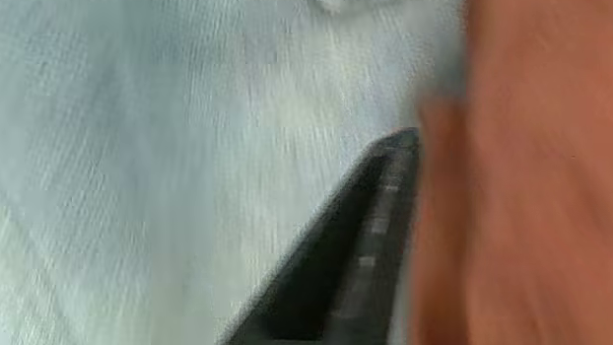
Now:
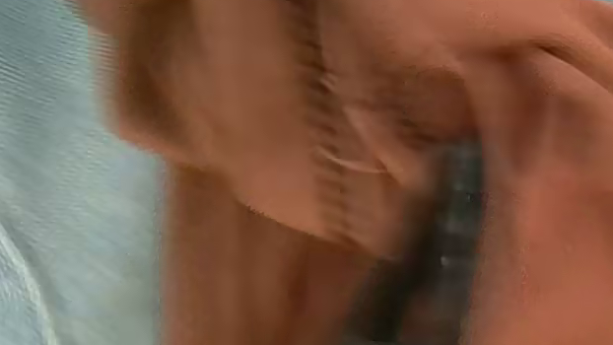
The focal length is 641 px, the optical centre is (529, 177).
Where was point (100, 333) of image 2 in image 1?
out of view
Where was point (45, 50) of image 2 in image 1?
[228, 250]
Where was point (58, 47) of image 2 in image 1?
[241, 246]
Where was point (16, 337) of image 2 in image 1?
out of view
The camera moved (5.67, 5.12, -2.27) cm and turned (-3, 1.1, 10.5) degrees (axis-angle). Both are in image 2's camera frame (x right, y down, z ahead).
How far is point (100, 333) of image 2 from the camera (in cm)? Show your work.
Same point in image 1: out of view, so can't triangulate
Depth ≈ 16.2 cm
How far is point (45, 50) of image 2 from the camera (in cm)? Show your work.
Same point in image 1: (228, 250)
Lens distortion: too large to triangulate
Depth ≈ 15.6 cm
